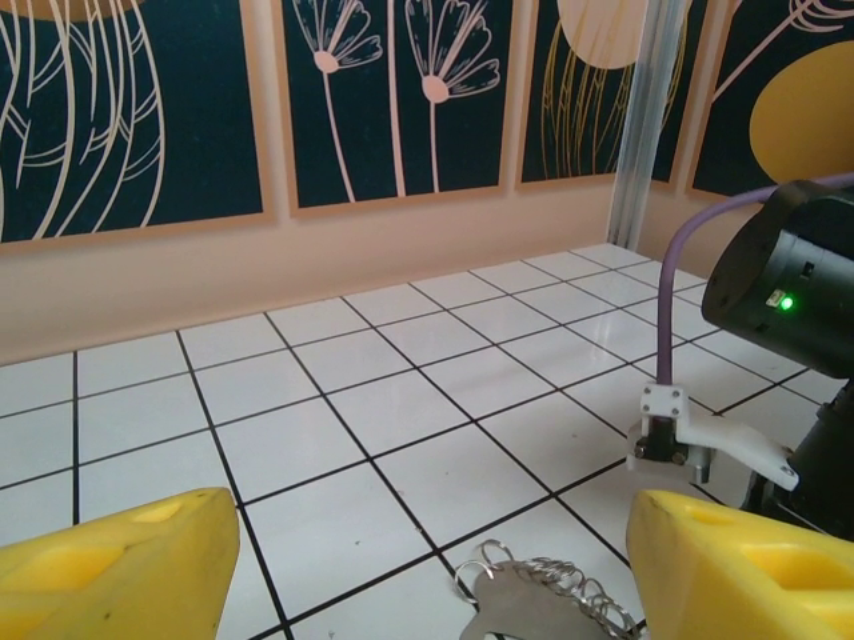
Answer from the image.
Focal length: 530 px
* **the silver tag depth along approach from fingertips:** 12.9 cm
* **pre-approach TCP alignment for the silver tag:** right 5.5 cm, down 21.1 cm
